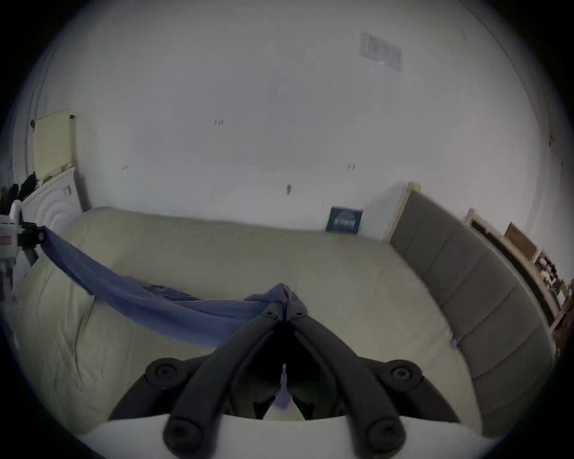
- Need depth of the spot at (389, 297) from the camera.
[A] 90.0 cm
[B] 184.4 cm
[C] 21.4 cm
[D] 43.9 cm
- D
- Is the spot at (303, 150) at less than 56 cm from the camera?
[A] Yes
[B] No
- B
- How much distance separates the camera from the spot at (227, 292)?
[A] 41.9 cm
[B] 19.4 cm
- A
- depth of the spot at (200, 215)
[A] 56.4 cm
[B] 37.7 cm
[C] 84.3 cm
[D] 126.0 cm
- C
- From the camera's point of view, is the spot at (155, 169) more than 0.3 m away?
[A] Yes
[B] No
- A
